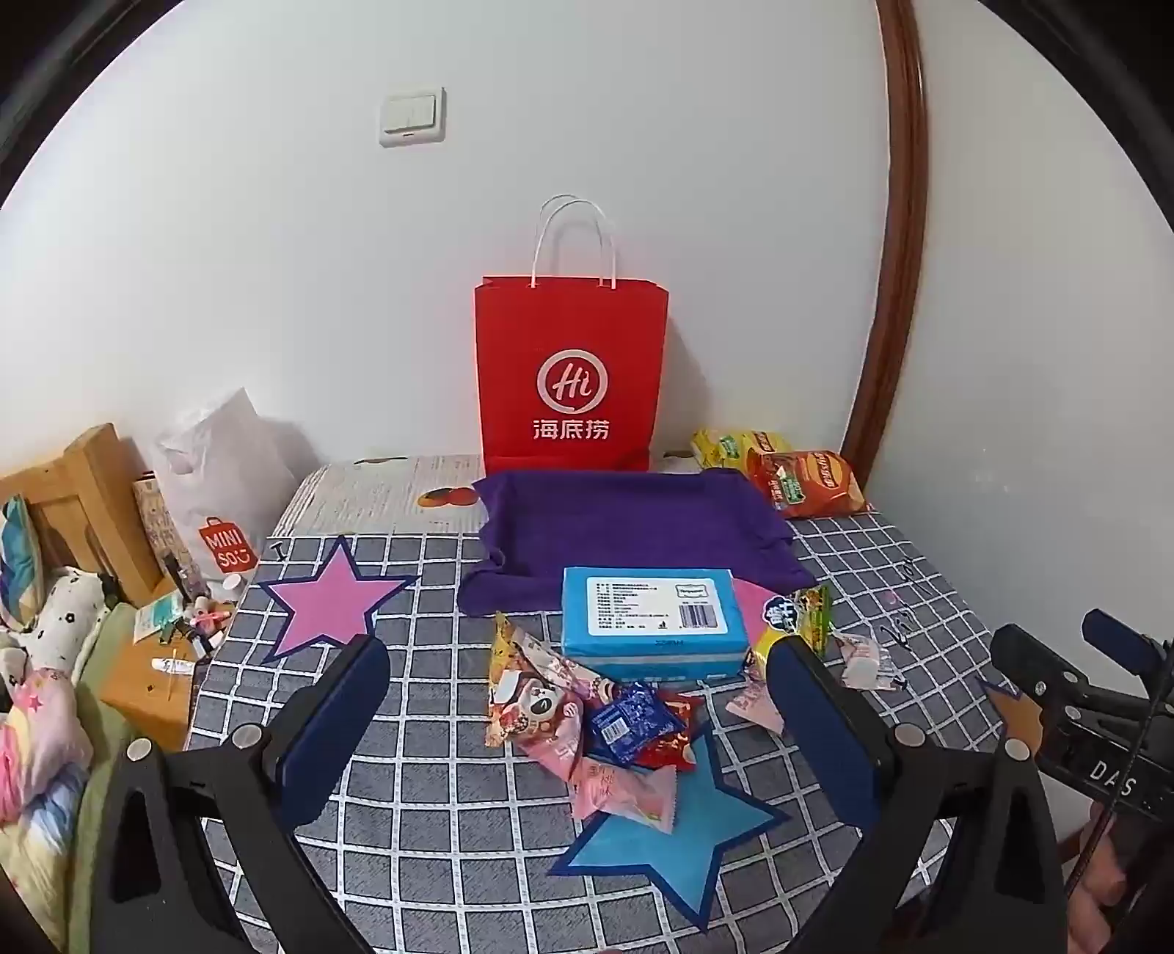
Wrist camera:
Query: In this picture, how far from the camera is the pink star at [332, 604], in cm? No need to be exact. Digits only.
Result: 41
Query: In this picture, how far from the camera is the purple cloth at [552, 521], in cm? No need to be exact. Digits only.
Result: 54
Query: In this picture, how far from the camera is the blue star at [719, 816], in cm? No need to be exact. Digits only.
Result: 25
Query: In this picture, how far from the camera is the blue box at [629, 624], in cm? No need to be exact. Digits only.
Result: 34
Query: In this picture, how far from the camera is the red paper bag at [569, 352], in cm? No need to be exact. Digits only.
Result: 50
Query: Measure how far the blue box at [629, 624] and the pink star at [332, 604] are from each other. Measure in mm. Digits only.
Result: 300
